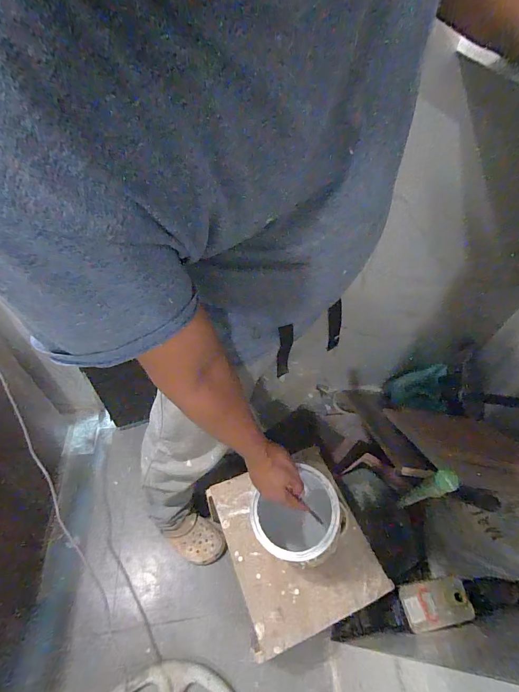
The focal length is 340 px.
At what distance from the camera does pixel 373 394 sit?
4.386 ft

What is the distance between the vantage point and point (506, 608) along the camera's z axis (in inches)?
29.34

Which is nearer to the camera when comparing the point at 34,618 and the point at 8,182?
the point at 8,182

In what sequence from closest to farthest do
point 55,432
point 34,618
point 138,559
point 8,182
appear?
1. point 8,182
2. point 34,618
3. point 138,559
4. point 55,432

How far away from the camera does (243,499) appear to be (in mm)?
842

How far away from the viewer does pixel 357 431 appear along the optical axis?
1.294m

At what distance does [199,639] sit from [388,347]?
1149mm

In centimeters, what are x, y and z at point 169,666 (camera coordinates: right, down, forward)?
(-23.3, 82.9, 87.5)

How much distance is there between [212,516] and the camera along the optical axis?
3.377ft

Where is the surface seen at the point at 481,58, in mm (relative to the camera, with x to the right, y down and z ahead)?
(331, -428, 504)

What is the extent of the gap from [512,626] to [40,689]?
3.490 feet

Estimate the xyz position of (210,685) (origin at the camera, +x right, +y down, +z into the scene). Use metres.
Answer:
(-0.126, 0.870, 0.867)

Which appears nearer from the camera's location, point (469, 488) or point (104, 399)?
point (469, 488)

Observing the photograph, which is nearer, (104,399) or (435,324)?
(104,399)

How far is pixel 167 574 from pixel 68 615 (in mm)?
267

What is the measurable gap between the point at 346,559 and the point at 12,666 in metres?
0.821

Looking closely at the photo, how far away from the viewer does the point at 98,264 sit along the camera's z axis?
0.190m

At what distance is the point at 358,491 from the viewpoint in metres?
1.162

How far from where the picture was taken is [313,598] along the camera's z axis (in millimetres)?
729

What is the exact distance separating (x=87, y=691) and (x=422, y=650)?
789 millimetres

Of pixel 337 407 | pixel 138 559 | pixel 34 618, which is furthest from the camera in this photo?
pixel 337 407

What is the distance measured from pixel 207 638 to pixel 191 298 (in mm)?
1090

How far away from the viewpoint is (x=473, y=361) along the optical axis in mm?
1150
